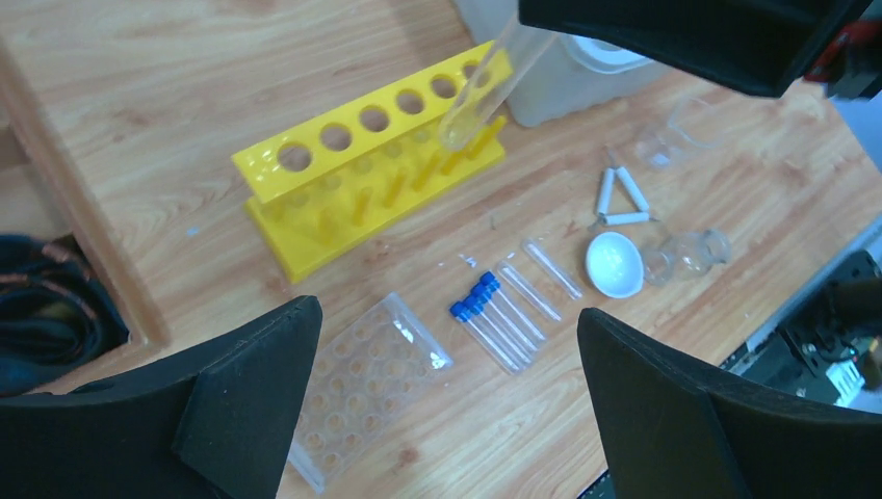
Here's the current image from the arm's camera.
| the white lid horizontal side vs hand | right |
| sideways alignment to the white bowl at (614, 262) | 16.0 centimetres right |
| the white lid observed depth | 32.8 centimetres |
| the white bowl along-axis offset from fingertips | 20.0 centimetres |
